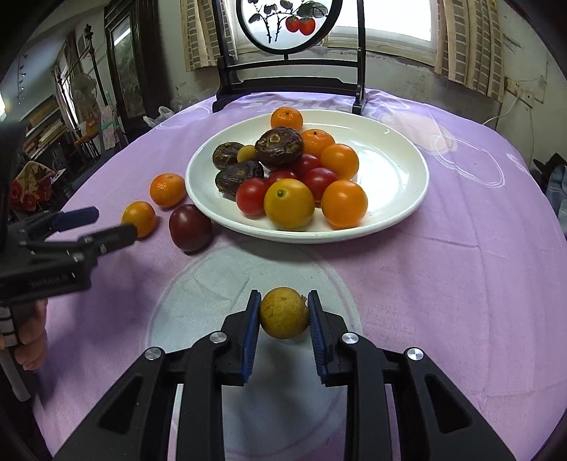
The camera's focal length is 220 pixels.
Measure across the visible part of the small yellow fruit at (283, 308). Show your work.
True size ≈ 2.7 cm
Opposite edges: (281, 286), (287, 339)
Size in pixels = √((287 - 281)² + (339 - 286)²) = 53 px
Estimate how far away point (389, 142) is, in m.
0.232
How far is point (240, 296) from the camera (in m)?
0.149
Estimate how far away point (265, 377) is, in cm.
11.3
